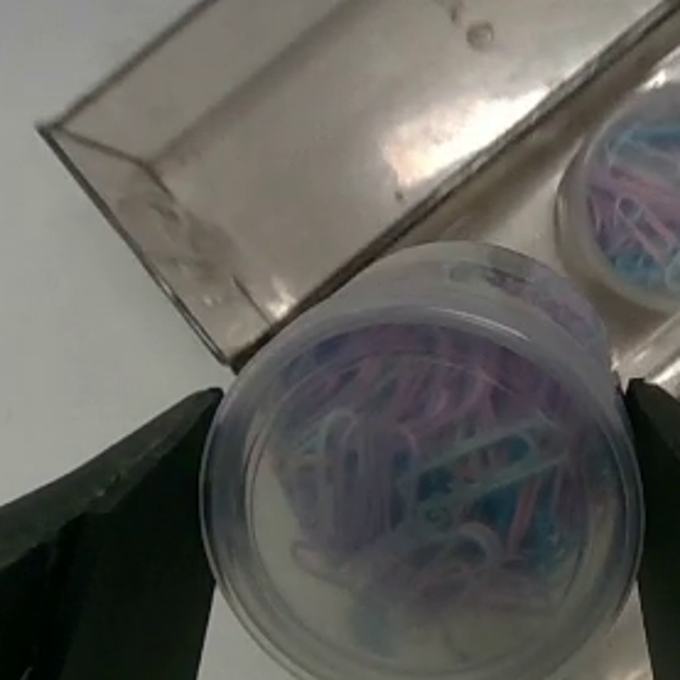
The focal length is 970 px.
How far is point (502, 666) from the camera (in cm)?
13.0
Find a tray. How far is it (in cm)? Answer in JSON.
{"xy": [482, 11], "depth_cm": 30.4}
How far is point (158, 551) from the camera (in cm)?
11.2
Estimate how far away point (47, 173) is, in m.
0.307
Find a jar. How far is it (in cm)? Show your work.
Pixel: (421, 462)
Endpoints: (207, 542), (629, 437)
Apparent size = sqrt((629 - 207)^2 + (542 - 437)^2) = 435 px
True size: about 5.8 cm
Distance = focal length * true size / apparent size = 970 * 5.8 / 435 = 12.9 cm
